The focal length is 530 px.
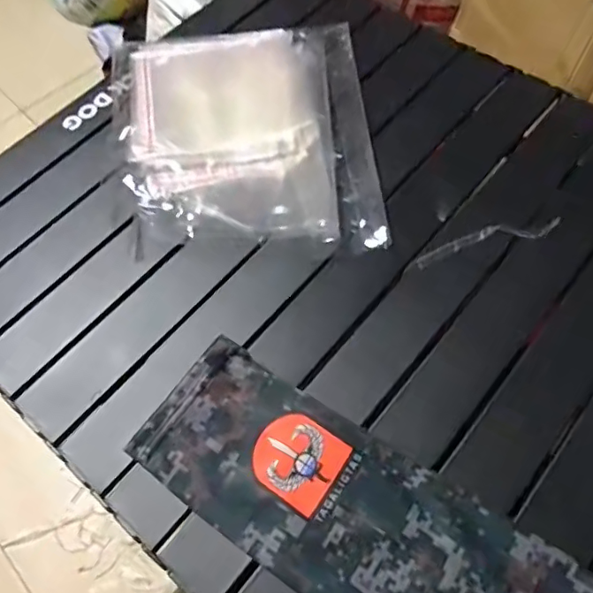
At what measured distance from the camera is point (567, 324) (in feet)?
1.444

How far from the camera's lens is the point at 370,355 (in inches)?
17.31

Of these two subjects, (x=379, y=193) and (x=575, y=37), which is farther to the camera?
(x=575, y=37)

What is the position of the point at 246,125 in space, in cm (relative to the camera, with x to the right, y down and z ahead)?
(-5.3, -17.9, 55.7)

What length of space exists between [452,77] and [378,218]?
0.207 metres

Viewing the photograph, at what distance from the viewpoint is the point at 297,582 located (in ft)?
1.159

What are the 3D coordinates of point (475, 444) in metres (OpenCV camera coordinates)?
(0.135, 0.112, 0.402)

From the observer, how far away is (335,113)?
21.78 inches

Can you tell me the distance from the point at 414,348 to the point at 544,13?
45.5cm

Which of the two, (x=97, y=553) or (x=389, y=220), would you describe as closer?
(x=389, y=220)

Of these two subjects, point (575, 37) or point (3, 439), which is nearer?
point (575, 37)

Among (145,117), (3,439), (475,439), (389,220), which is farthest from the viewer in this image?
(3,439)

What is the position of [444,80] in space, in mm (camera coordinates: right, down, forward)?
(159, -232, 582)

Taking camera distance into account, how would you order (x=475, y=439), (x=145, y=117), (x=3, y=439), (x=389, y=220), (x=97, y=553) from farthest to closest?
(x=3, y=439)
(x=97, y=553)
(x=145, y=117)
(x=389, y=220)
(x=475, y=439)

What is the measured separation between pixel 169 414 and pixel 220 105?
0.332 meters

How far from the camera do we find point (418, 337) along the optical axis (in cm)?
44.4

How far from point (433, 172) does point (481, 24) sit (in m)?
0.344

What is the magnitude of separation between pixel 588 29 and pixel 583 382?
1.266 feet

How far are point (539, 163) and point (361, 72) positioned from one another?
0.687 ft

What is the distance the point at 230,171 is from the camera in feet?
1.717

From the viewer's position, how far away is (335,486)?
38.1cm

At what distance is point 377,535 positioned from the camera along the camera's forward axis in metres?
0.367

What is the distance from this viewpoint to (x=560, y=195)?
517 millimetres
